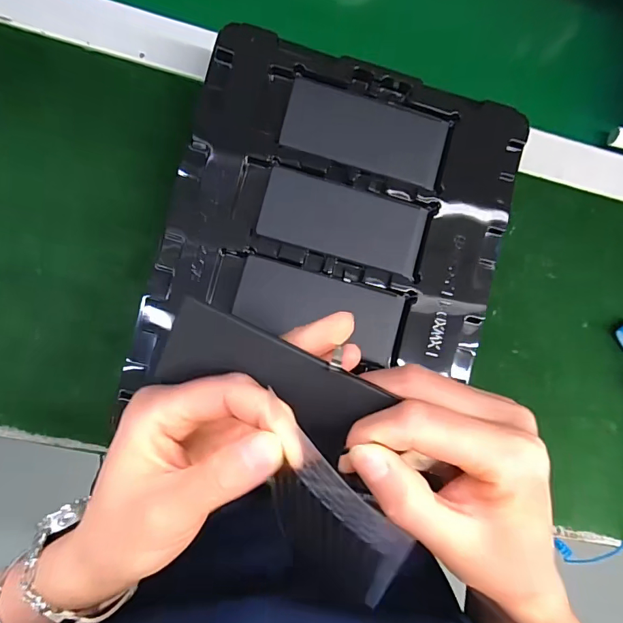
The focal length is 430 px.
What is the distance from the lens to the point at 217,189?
28.0cm

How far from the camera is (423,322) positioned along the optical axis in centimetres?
29.2

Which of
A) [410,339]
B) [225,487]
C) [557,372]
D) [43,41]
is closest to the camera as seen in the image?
[225,487]

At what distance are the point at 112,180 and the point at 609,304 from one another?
16.98 inches

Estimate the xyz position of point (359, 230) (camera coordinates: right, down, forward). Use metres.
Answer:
(0.033, -0.055, 0.297)

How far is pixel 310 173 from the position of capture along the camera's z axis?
11.56 inches

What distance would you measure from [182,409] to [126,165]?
0.788 feet

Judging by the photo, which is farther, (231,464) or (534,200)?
(534,200)

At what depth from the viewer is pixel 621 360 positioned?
1.288 feet

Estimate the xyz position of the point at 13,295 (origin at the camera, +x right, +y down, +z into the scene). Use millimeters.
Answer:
(-224, -12, 319)

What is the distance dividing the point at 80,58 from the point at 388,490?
372mm

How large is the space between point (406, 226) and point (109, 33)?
0.28 meters

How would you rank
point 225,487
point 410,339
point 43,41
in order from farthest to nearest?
point 43,41, point 410,339, point 225,487

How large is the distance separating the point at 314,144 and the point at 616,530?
1.348ft

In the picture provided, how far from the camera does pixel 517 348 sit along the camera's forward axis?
376 millimetres

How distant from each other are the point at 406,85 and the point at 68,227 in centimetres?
26.5

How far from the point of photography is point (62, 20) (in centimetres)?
33.5

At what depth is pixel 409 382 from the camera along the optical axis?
7.42 inches

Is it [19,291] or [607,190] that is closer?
[19,291]

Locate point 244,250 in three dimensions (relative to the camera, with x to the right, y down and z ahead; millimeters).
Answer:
(-43, -39, 282)

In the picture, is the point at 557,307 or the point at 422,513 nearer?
the point at 422,513

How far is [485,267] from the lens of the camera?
30.1 centimetres

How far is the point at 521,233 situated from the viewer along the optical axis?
0.38 meters
